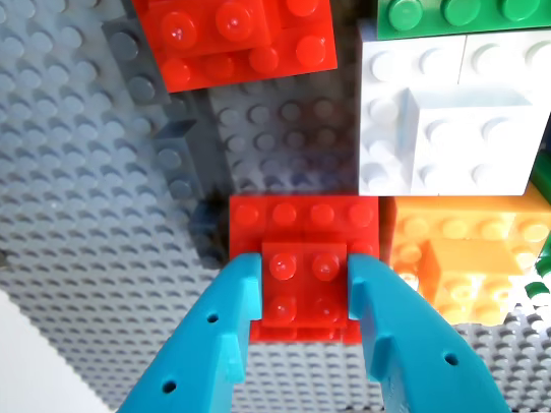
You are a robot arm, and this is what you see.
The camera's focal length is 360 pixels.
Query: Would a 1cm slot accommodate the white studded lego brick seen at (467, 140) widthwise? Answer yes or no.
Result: No
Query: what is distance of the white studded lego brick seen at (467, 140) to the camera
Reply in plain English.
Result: The white studded lego brick seen at (467, 140) sits 5.2cm from the camera.
